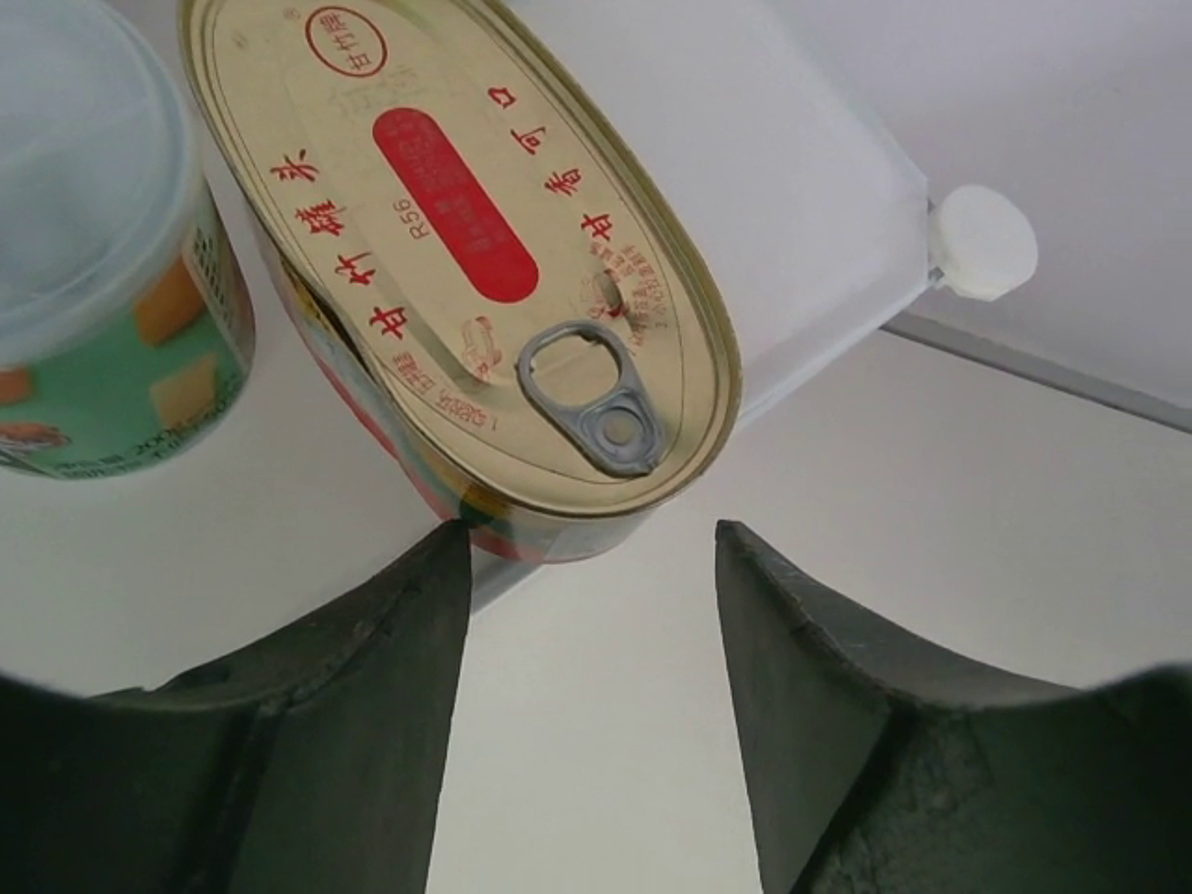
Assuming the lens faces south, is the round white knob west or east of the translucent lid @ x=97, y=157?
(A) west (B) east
A
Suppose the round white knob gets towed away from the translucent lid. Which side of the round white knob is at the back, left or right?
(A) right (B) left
B
